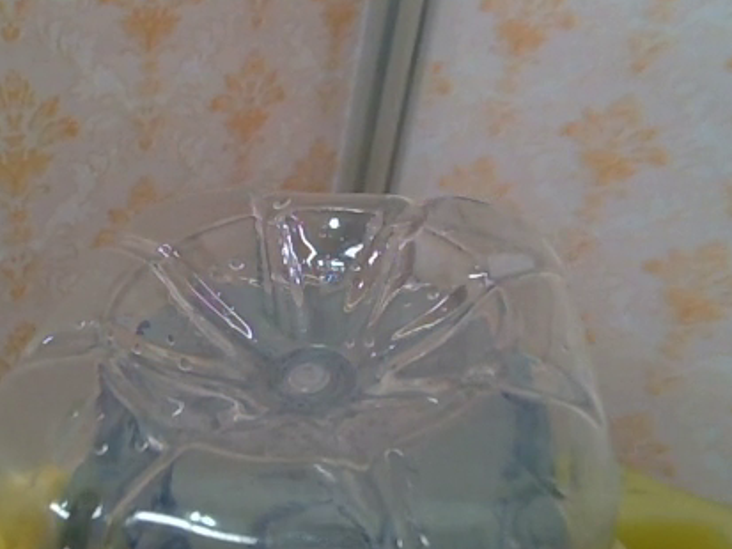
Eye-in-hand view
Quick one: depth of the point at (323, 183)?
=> Depth: 48.3 cm.
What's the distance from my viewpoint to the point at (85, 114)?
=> 30.3 cm or so.
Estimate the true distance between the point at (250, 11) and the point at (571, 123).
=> My estimate is 20.2 cm.
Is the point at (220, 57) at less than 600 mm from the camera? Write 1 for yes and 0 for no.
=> 1
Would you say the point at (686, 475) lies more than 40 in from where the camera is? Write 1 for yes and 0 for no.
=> 0
